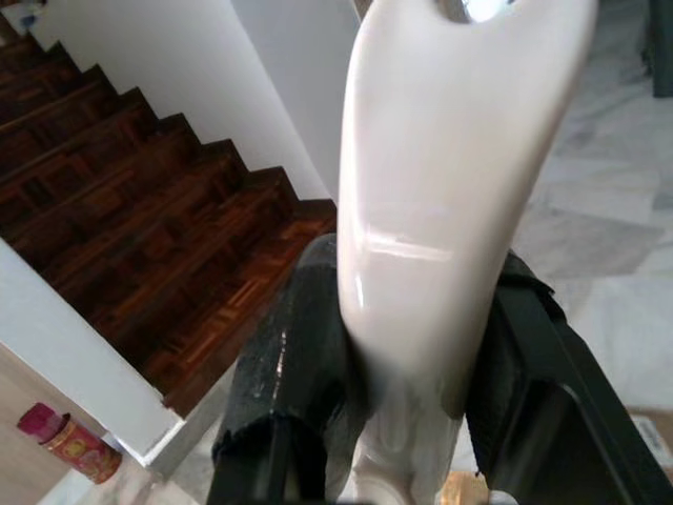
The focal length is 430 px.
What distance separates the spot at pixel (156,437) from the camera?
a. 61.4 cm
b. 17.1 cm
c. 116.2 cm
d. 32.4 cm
c.

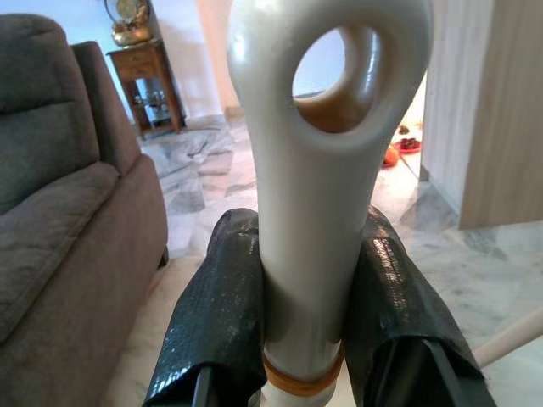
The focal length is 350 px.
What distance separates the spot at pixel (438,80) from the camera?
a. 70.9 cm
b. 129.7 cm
b.

